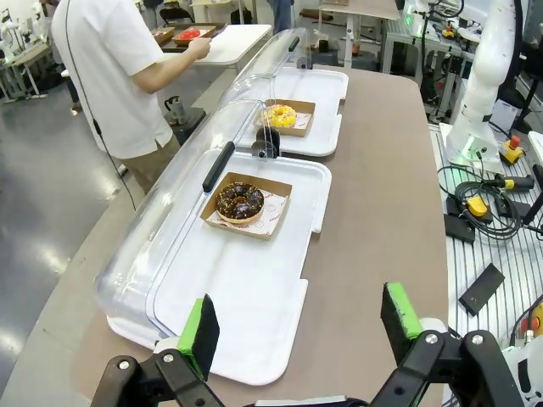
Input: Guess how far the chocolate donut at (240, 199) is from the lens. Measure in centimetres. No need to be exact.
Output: It's roughly 58 cm from the lens.
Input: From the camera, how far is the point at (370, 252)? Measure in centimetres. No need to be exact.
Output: I'd estimate 53 cm.
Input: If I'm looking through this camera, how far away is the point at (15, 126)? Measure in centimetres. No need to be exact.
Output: About 284 cm.
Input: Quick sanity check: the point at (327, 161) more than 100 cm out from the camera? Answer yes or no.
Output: No.
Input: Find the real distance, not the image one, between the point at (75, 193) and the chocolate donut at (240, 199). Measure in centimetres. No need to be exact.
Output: I get 197 cm.
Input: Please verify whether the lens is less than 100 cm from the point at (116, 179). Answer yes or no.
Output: No.
